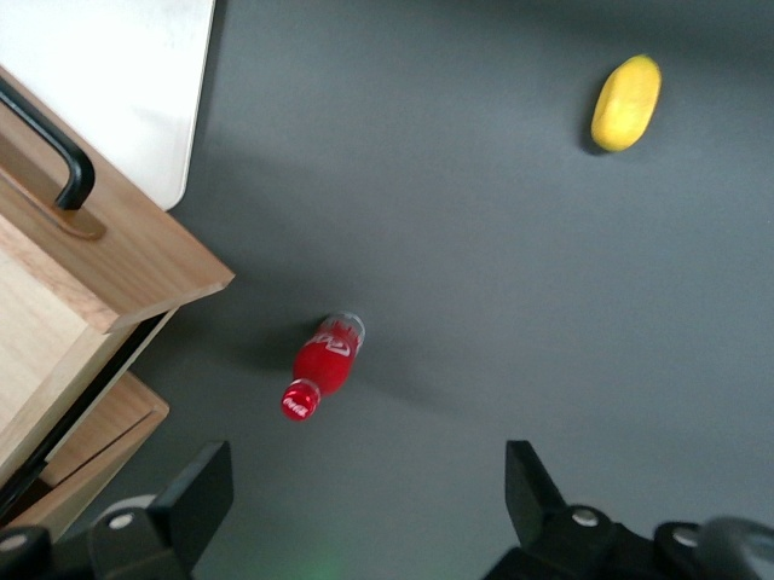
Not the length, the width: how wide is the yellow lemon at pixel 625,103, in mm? About 53 mm
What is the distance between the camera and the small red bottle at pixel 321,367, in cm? About 41.7 cm
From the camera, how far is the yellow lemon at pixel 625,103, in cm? About 42.9 cm
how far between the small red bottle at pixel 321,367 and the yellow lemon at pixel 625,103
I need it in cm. About 37.1 cm
